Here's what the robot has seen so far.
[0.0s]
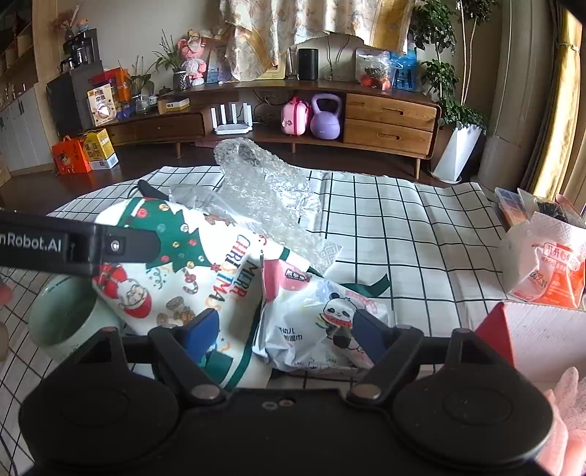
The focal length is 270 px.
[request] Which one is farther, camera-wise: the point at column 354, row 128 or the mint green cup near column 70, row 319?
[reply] The point at column 354, row 128
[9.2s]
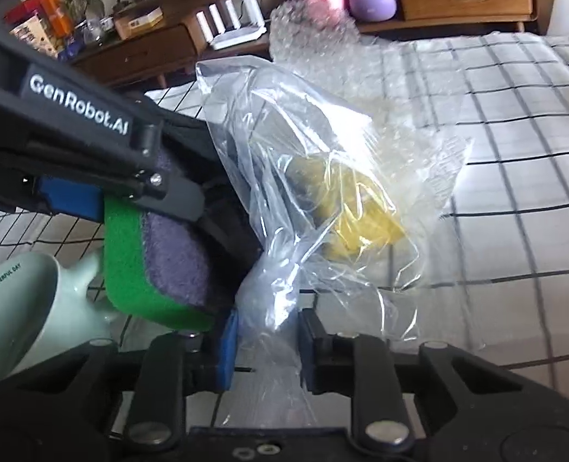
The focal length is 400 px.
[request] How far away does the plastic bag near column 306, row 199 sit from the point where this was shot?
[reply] 15 cm
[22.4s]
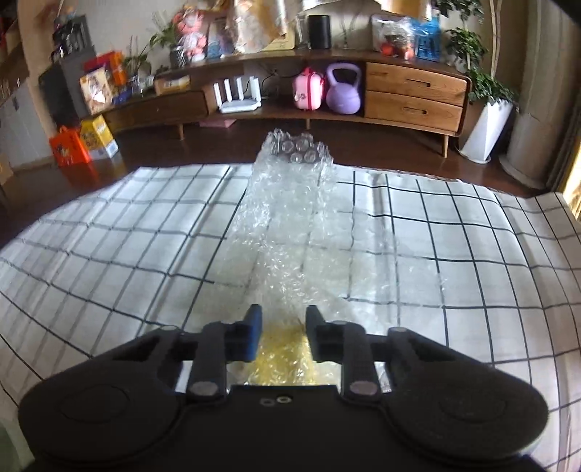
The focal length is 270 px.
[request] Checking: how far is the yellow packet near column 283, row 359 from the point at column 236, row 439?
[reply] 11 cm
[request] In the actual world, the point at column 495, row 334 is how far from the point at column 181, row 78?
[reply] 174 cm
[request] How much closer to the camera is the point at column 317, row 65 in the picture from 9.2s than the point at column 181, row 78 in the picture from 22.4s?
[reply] 98 cm
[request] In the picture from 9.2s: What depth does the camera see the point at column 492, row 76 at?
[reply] 31 cm
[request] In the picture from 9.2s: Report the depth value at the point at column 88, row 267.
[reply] 17 cm
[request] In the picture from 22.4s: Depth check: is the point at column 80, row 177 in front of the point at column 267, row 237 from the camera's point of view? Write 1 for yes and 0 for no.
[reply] 0
